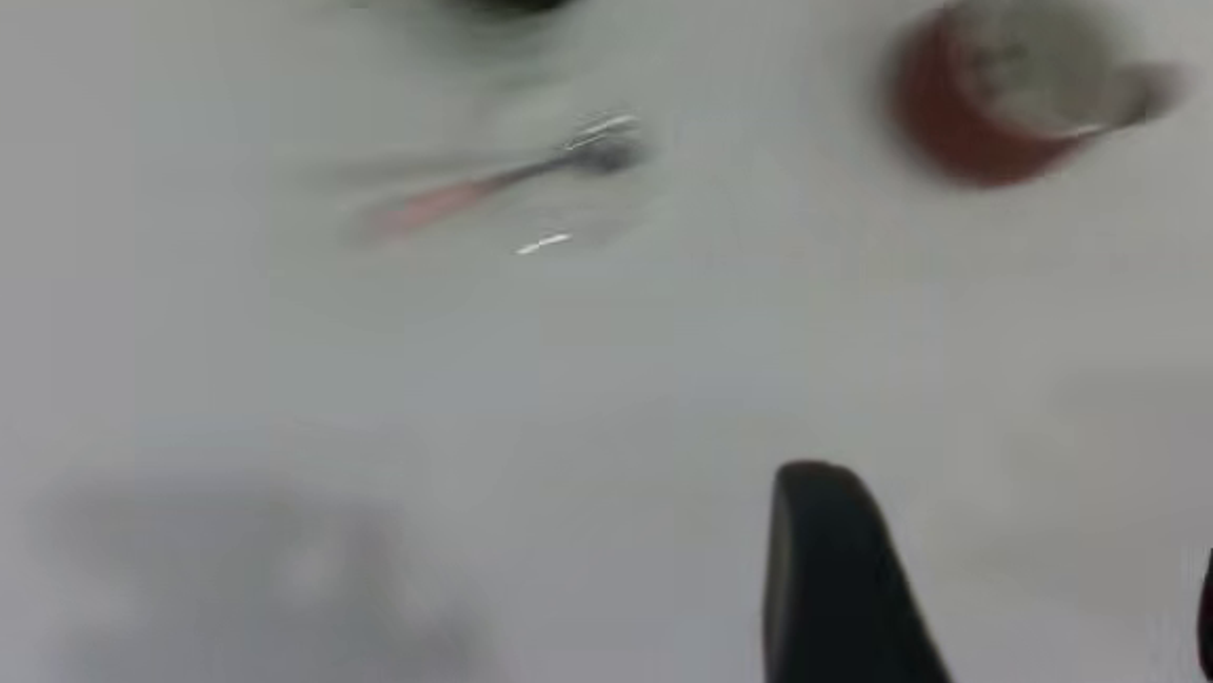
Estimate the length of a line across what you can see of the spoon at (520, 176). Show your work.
True span: about 13.6 cm
Edge pixels: (374, 225), (640, 136)
Span in pixels = sqrt((640 - 374)^2 + (225 - 136)^2) = 280 px
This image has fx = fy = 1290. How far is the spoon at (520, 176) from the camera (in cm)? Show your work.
Distance from the camera = focal length * true span / span in pixels = 1290 * 13.6 / 280 = 62.7 cm
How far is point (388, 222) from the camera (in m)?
0.596
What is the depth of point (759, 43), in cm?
65.1
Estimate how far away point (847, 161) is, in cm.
64.9
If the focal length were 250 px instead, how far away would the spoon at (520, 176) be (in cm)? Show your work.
Distance from the camera = focal length * true span / span in pixels = 250 * 13.6 / 280 = 12.1 cm
